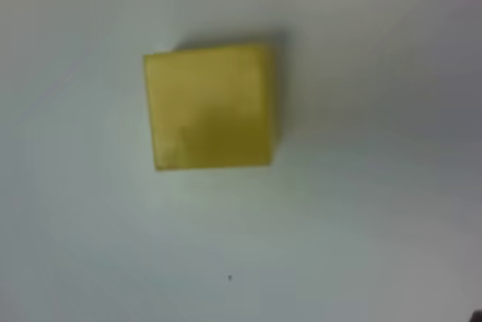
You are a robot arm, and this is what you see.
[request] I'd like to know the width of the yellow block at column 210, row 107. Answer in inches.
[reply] about 1.8 in
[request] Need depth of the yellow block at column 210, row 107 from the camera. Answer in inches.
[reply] about 9.4 in
